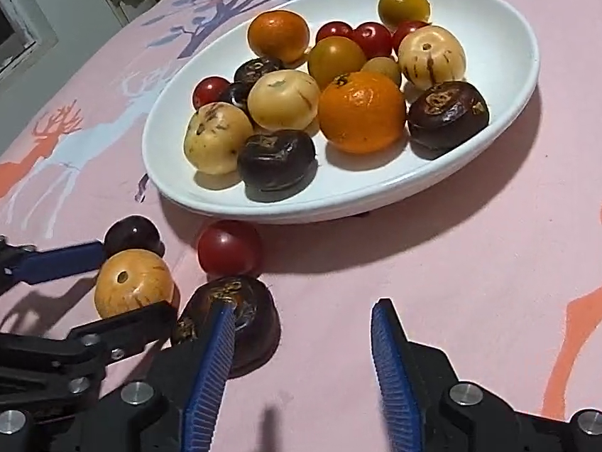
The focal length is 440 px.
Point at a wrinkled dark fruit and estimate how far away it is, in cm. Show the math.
Location: (279, 160)
Edge pixels: (238, 167), (315, 155)
Size in pixels = √((315 - 238)² + (167 - 155)²) = 78 px
Physical size ≈ 4.1 cm
Distance = focal length · physical size / size in pixels = 440 · 4.1 / 78 = 23.1 cm
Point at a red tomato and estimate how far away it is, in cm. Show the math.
Location: (228, 247)
Edge pixels: (196, 248), (262, 247)
Size in pixels = √((262 - 196)² + (248 - 247)²) = 66 px
Physical size ≈ 3.2 cm
Distance = focal length · physical size / size in pixels = 440 · 3.2 / 66 = 21.3 cm
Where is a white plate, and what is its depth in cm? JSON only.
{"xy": [500, 45], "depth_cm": 24.4}
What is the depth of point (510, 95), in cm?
20.0
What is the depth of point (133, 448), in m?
0.062
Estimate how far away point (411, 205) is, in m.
0.207
